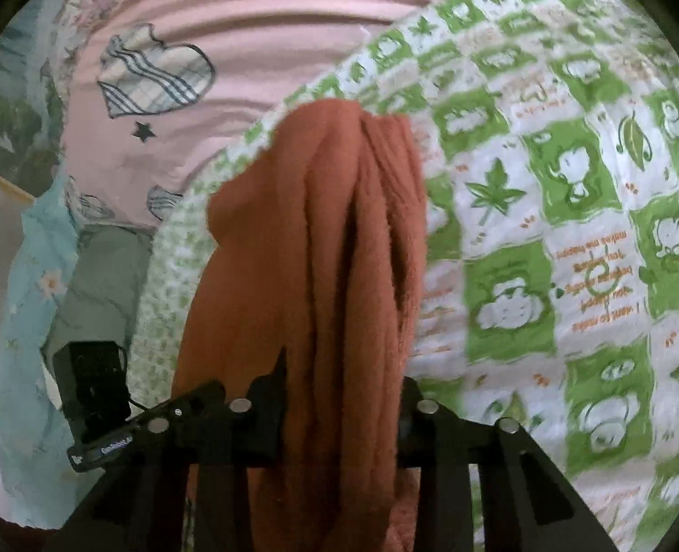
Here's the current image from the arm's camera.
Depth of the spot at <254, 64> from the viewer? Report lengths in centimeters. Digits only.
24.9

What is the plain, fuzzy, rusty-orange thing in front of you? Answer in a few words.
A folded or bunched cloth

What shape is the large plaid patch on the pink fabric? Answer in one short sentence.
The large plaid patch is shaped like a heart.

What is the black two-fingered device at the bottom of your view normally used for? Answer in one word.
Gripping

